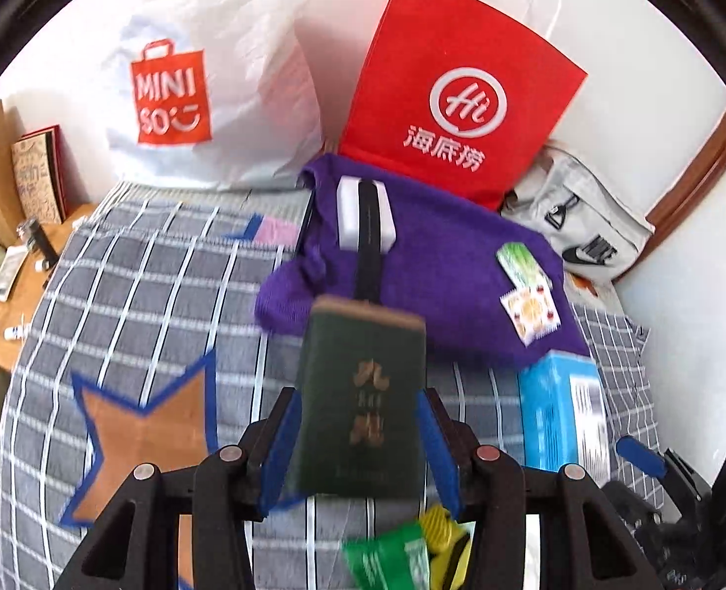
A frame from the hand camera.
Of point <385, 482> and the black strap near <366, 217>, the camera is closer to point <385, 482>.
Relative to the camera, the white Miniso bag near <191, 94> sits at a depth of 0.172 meters.
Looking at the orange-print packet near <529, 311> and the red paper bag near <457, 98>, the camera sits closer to the red paper bag.
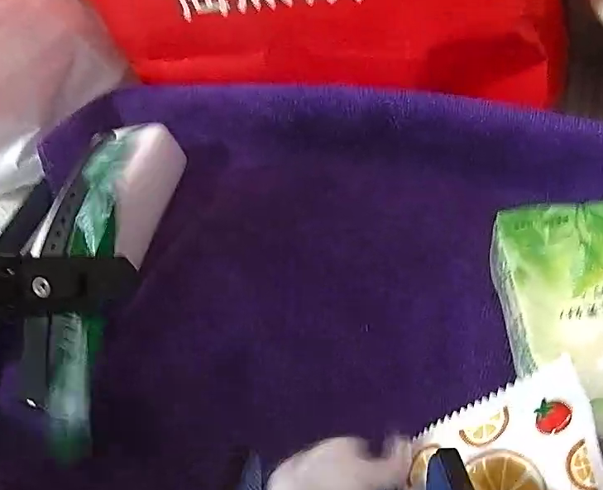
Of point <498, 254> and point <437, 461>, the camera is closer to point <437, 461>.
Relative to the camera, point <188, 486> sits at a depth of 0.155 meters.
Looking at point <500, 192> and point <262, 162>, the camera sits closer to point <500, 192>.
